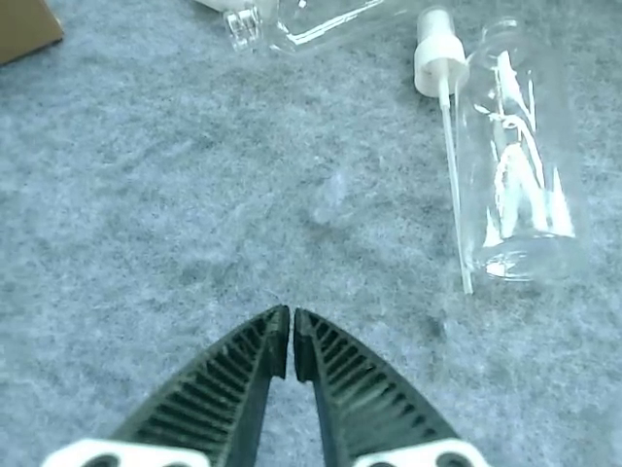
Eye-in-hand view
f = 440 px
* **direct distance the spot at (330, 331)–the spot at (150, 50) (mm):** 180
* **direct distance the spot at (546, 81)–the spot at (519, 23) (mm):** 39
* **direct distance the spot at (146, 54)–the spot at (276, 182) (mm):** 100
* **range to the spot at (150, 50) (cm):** 22
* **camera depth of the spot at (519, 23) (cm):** 22
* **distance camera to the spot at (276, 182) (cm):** 19
